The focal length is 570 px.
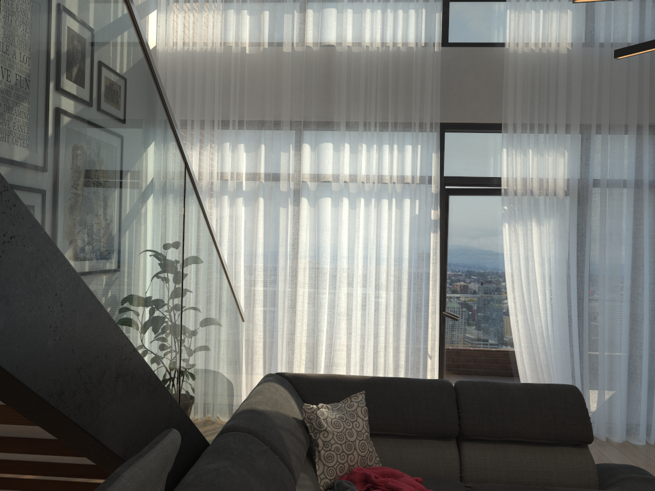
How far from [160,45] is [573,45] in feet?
10.7

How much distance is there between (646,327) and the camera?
4.31 meters

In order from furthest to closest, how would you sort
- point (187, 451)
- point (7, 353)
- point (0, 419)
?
1. point (187, 451)
2. point (0, 419)
3. point (7, 353)

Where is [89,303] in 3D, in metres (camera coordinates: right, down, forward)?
(-0.54, 0.13, 1.28)

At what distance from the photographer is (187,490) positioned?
1.61m

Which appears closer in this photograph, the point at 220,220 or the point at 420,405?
the point at 420,405

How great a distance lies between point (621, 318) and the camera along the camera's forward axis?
437 cm

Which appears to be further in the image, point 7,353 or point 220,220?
point 220,220

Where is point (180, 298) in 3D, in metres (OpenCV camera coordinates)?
(-0.53, 0.19, 2.04)

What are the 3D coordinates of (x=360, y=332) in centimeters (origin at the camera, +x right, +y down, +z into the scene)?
(26, 69, 451)

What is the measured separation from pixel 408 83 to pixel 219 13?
1610 mm

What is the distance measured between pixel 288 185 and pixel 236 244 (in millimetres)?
651

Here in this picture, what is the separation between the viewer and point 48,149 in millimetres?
1182

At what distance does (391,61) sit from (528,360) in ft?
8.29

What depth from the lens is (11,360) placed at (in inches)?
39.6

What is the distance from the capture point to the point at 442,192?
15.3 ft

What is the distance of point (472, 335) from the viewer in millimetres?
4874

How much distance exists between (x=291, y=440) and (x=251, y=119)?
286 centimetres

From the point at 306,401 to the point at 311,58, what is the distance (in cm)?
290

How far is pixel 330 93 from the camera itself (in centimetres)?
467

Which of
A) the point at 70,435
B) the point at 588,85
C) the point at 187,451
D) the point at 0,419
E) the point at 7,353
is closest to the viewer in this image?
the point at 7,353

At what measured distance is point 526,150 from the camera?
14.3 ft
